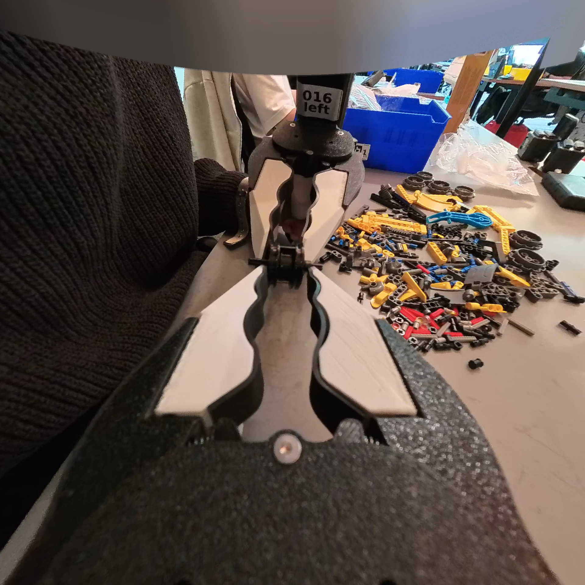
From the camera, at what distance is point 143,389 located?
6.8 centimetres

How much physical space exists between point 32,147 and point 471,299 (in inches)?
13.05

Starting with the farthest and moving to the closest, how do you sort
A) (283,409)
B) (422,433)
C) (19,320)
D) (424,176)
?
(424,176) > (283,409) > (19,320) > (422,433)

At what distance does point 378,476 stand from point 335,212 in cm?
16.0

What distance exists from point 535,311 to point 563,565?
209 millimetres

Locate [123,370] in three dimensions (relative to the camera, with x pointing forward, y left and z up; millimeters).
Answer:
(169, 117, -54)

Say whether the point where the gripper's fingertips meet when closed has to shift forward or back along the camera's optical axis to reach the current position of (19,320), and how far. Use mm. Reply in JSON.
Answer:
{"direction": "back", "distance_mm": 32}

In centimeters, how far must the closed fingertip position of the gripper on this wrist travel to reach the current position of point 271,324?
9.1

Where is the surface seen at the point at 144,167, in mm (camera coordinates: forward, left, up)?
(189, 114, 96)

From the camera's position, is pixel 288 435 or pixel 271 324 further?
pixel 271 324

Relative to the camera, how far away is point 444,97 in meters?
1.580

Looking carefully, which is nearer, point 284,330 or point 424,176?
point 284,330

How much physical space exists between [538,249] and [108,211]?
472mm

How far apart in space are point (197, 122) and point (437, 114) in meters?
0.772

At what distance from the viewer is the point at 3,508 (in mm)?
133

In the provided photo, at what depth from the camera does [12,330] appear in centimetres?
11.9

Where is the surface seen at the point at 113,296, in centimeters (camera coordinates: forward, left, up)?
(18.2, 13.3, -0.3)

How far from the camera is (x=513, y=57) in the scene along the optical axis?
3324 millimetres

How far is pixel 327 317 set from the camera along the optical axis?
96 millimetres

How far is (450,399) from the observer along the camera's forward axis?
0.066 metres

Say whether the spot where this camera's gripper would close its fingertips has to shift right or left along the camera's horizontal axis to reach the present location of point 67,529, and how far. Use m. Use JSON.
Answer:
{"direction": "left", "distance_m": 0.041}

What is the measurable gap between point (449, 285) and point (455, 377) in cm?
10.6

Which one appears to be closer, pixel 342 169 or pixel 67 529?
pixel 67 529

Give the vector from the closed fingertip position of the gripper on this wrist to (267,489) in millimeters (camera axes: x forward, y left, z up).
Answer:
(-107, 5, -51)

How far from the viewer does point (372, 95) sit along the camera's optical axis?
0.539m

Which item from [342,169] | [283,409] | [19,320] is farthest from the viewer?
[342,169]

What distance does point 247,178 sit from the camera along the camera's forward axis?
316 mm
